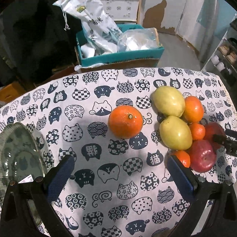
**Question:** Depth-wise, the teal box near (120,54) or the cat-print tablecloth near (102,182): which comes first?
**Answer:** cat-print tablecloth

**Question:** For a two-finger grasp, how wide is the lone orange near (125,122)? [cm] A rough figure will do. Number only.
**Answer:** 6

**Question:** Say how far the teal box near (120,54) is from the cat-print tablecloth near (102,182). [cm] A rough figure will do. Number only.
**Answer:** 39

